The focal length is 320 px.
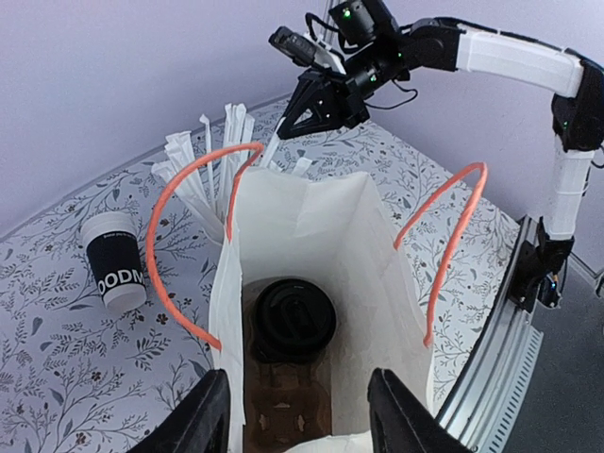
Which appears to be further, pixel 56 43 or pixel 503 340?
pixel 503 340

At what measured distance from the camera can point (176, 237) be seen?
1.653 feet

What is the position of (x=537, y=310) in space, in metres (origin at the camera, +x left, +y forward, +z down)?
(-0.486, 0.516, 0.179)

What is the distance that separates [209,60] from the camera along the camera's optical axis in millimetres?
616

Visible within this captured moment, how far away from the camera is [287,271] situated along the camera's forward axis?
1.122 feet

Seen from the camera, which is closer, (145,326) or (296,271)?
(296,271)

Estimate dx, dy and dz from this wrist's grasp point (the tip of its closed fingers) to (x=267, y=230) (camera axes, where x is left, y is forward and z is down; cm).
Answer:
(2.9, 20.0, -4.4)

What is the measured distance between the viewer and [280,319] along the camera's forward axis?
1.031 feet

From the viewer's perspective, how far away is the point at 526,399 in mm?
393

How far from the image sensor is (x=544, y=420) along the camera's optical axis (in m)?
0.366

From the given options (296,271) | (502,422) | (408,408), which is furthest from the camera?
(502,422)

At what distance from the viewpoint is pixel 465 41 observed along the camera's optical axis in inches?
12.26

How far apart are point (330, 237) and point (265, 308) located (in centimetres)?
9.8

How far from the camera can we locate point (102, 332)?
377mm

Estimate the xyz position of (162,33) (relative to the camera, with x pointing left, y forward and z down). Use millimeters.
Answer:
(254, 492, -351)

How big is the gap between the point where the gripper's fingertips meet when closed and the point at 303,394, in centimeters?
31.5

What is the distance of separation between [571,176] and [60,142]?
2.820 feet

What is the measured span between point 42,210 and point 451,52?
0.733 meters

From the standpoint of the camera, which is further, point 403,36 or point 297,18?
point 297,18

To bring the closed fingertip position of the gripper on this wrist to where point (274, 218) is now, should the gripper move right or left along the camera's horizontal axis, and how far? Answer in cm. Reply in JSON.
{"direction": "left", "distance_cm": 2.3}

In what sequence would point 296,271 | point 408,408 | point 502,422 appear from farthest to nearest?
1. point 502,422
2. point 296,271
3. point 408,408

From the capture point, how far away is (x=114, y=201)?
1.728 feet

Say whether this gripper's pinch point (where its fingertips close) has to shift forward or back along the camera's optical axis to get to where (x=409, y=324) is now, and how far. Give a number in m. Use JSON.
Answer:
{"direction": "forward", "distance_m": 0.113}

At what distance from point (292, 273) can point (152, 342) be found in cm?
22.5

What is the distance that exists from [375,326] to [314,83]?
11.01 inches

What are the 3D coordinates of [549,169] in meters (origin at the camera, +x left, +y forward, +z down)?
(-0.607, 0.610, -0.128)

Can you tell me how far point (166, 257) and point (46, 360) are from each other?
25.1 cm
